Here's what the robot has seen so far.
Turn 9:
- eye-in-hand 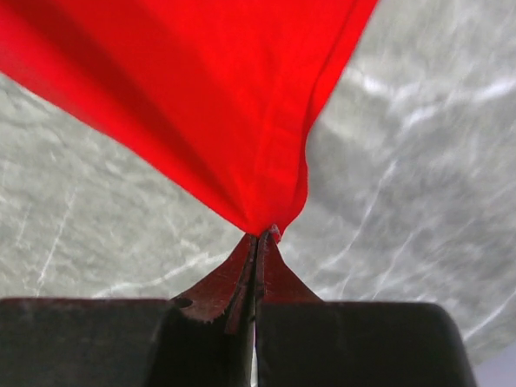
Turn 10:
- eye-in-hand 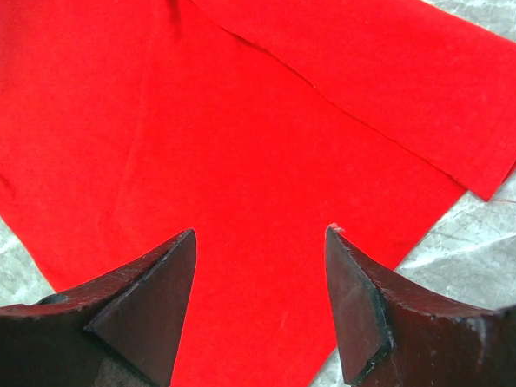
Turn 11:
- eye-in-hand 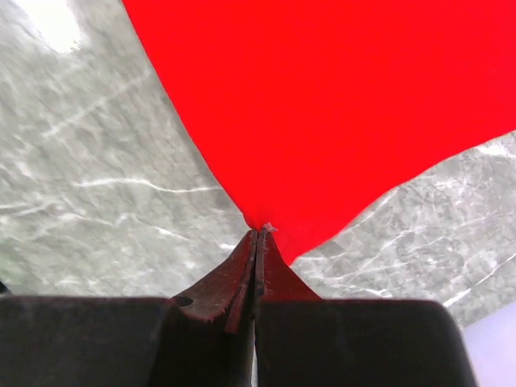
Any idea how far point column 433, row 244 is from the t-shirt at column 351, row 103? about 14.2 cm
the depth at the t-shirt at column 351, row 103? about 22.8 cm
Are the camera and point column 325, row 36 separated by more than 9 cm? yep
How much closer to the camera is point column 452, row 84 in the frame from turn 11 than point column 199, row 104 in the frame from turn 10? 5.6 cm
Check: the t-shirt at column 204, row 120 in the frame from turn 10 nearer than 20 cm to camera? nope
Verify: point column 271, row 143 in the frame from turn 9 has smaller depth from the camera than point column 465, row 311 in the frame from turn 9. yep
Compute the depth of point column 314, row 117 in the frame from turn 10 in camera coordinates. about 26.0 cm
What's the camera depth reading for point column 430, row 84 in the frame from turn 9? about 17.6 cm
